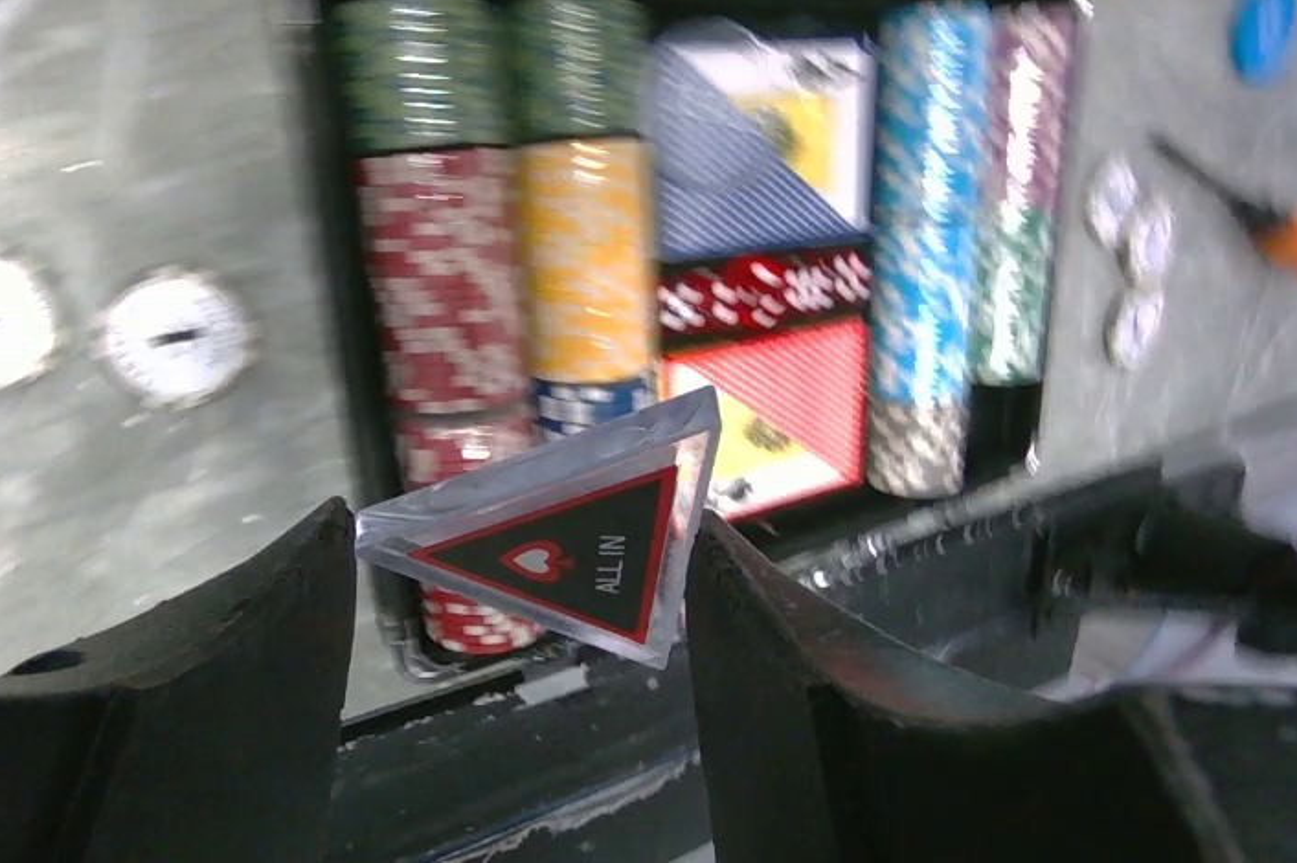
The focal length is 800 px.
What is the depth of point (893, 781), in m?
0.061
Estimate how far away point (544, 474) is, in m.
0.145
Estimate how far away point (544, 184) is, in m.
0.216
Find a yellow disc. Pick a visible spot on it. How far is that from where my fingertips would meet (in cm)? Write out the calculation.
Where the fingertips would meet: pixel (531, 520), depth ≈ 14.9 cm
Yellow disc: pixel (585, 212), depth ≈ 21.7 cm
Ahead = object depth - fingertip depth = 21.7 - 14.9 = 6.8 cm
Right of the fingertips ≈ 1.2 cm
Down from the fingertips ≈ -7.6 cm
Distance = √(ahead² + right² + down²) = √(6.8² + 1.2² + (-7.6)²) = 10.3 cm
